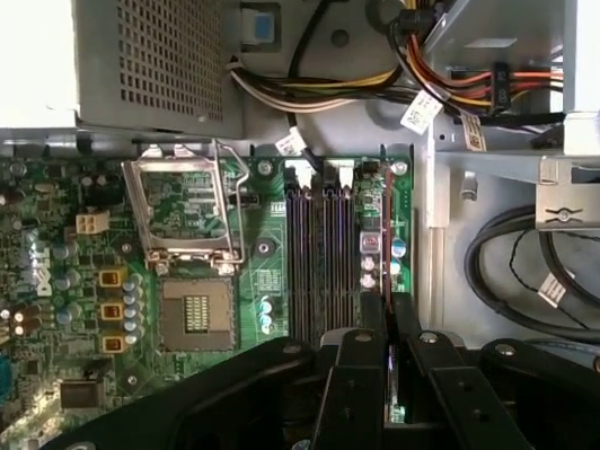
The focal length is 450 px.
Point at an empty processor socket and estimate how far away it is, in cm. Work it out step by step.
Pixel: (199, 303)
Endpoints: (160, 315), (232, 315)
Size in pixels = 232 − 160 = 72 px
Real size ≈ 3.9 cm
Depth = focal length × real size ÷ size in pixels = 450 × 3.9 ÷ 72 = 24.4 cm
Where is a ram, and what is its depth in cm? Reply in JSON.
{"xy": [387, 236], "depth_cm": 23.8}
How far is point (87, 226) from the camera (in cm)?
22.9
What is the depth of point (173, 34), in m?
0.150
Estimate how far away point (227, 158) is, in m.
0.226
